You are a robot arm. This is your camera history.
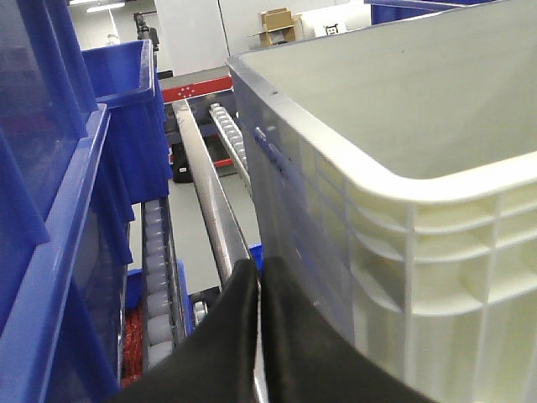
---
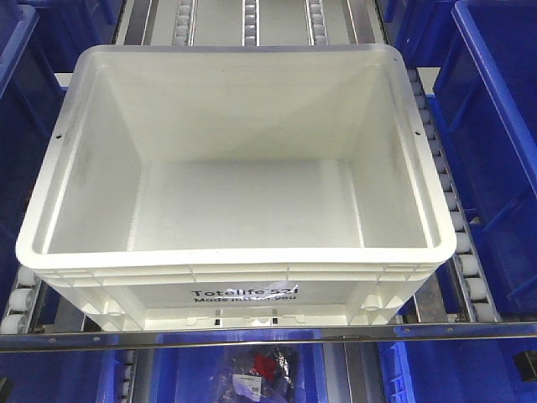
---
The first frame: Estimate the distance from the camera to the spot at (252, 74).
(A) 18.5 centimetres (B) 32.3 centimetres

B

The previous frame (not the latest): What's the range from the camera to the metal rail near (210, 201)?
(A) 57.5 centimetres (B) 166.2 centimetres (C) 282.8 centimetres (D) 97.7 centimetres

A

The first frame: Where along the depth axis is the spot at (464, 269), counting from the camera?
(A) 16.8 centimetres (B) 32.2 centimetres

A

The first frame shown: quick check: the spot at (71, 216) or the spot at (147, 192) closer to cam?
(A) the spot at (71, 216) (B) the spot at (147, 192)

A

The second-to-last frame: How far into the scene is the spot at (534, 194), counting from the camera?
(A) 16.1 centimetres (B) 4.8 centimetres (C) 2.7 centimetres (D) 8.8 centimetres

A

